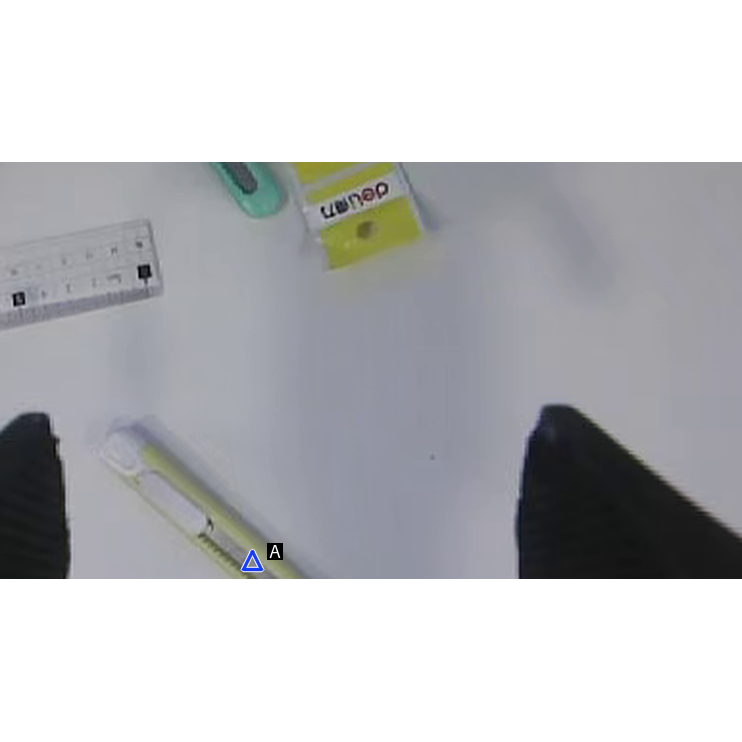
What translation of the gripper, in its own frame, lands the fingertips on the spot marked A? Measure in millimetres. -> left by 9, down by 166, forward by 156
